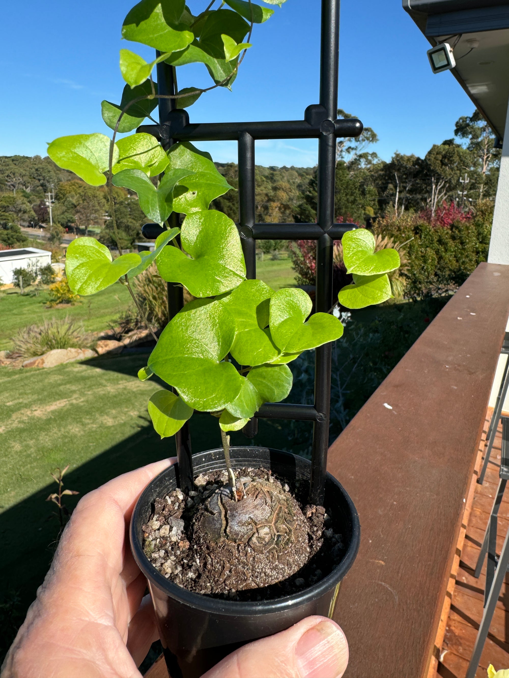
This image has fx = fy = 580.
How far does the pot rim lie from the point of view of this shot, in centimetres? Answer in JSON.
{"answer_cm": 25.1}
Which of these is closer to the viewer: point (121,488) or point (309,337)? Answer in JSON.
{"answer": "point (309,337)"}
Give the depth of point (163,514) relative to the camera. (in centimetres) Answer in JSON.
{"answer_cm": 32.7}
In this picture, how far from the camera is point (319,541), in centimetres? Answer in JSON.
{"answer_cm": 31.4}
